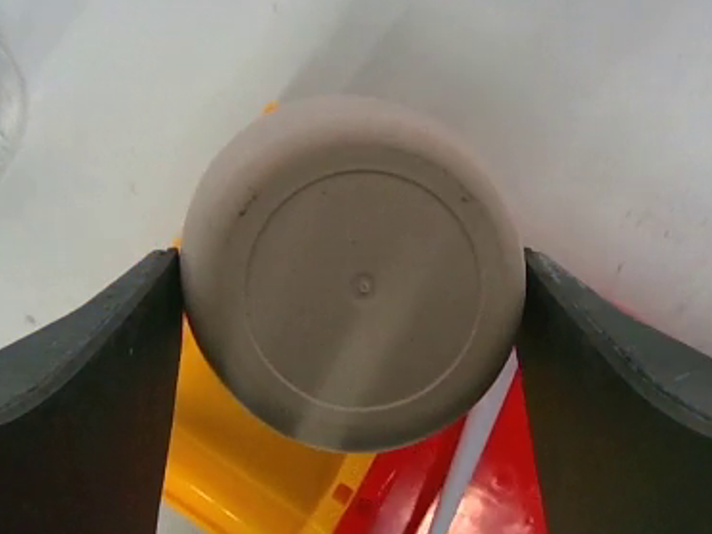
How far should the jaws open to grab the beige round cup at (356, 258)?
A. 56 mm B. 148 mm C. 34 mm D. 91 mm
A
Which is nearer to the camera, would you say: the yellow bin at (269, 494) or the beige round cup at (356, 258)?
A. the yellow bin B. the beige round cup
B
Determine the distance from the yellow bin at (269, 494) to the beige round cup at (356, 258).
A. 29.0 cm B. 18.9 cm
A
